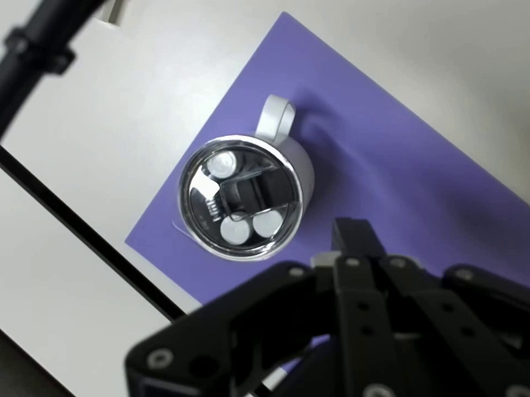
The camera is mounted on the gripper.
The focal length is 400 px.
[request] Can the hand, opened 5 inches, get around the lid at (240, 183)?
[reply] Yes.
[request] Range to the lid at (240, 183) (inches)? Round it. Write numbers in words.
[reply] Eleven inches.
